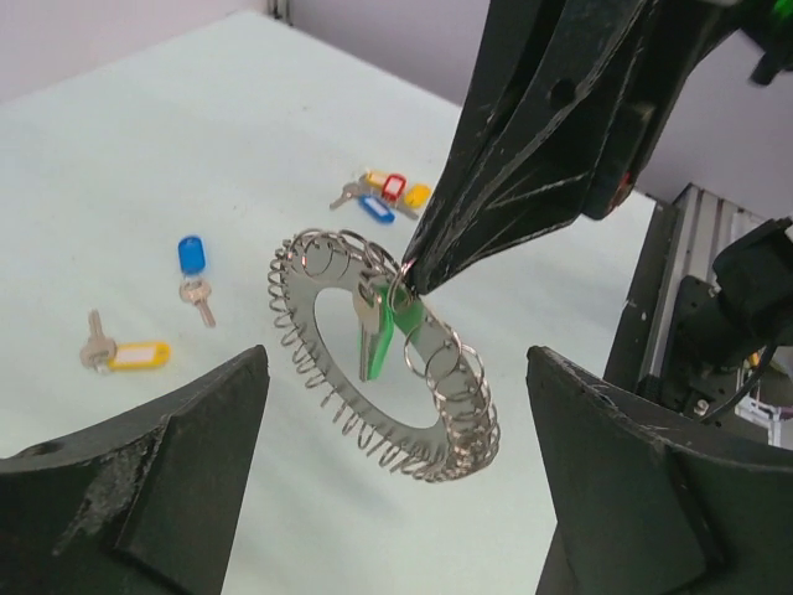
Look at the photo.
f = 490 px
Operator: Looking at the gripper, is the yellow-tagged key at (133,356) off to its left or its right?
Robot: left
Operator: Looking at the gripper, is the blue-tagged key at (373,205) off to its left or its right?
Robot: left
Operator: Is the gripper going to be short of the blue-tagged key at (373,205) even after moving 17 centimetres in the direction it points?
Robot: Yes
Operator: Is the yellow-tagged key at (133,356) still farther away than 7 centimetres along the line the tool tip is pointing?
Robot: Yes
